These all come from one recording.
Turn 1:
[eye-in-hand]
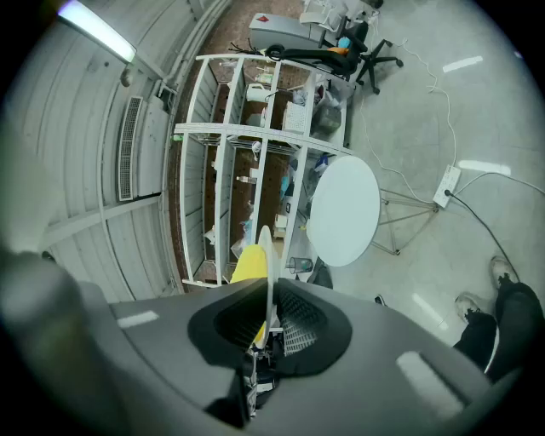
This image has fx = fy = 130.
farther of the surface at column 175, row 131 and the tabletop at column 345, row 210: The surface at column 175, row 131.
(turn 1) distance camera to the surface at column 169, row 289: 2.2 meters.
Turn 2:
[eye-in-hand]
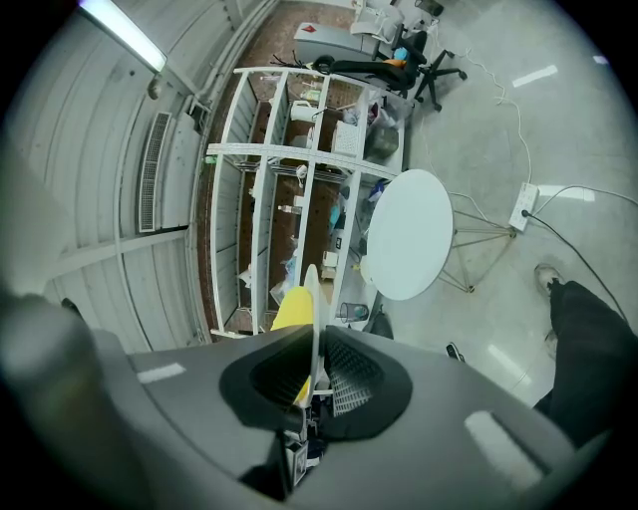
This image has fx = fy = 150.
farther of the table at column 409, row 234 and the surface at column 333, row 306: The surface at column 333, row 306.
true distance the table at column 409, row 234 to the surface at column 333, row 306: 1.3 meters.
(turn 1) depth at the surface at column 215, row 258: 2.2 meters.
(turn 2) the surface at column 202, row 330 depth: 2.0 meters.
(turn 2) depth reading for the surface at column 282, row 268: 2.0 meters.
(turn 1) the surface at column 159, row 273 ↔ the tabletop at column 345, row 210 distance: 3.2 meters.
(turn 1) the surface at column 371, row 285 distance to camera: 0.9 meters.
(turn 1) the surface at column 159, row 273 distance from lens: 2.0 meters.
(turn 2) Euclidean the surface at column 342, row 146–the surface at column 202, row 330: 3.2 meters.
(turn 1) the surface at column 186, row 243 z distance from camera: 1.4 meters.
